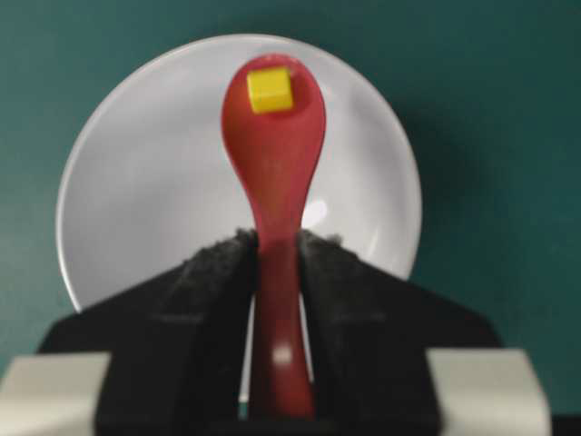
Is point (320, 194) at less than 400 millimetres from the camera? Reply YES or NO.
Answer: YES.
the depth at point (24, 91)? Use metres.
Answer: 0.346 metres.
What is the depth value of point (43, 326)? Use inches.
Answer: 12.2 inches.
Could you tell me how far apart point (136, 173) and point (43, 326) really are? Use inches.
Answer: 4.0 inches.
